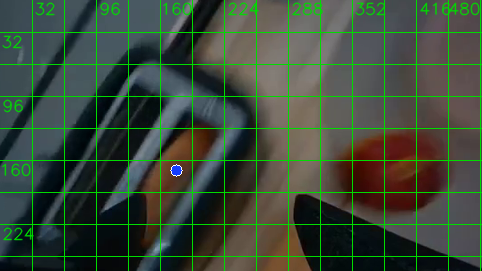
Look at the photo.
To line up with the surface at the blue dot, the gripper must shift left.
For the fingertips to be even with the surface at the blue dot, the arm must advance 7.4 centimeters.
